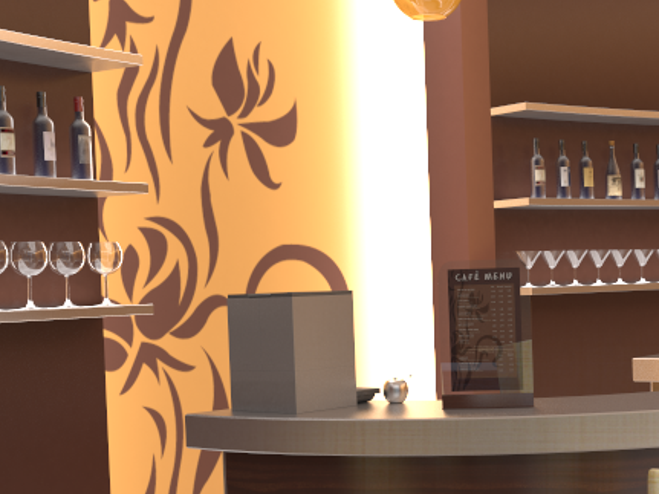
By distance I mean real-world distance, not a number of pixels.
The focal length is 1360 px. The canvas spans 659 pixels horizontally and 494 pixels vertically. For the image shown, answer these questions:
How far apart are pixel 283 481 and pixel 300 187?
3070 mm

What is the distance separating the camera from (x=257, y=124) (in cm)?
655

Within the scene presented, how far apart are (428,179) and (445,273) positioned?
4.13 metres

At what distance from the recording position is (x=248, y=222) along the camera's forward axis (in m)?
6.49

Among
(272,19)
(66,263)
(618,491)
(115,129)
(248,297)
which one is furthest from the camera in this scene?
(272,19)

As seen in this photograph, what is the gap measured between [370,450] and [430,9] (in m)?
2.30

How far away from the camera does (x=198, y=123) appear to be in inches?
249

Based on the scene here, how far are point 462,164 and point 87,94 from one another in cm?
311

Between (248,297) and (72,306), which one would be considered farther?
(72,306)

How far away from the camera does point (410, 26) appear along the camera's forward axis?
23.9 ft

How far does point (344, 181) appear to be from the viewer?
6910 millimetres

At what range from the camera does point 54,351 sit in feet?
15.9

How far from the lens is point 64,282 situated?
489 centimetres

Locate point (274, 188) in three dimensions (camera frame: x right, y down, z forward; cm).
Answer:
(-26, -27, 660)

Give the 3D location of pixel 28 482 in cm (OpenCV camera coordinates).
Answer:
(-101, 80, 471)

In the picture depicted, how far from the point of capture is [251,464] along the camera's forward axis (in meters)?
3.86

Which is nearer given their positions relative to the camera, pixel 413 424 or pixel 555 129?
pixel 413 424

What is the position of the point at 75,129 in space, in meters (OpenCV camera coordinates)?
(-0.85, -0.39, 4.78)

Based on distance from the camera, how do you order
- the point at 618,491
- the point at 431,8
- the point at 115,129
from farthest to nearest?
the point at 115,129, the point at 431,8, the point at 618,491

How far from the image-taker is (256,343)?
394cm

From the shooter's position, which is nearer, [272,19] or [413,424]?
[413,424]

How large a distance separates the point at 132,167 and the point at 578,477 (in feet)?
10.2

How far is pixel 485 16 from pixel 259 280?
5.47ft
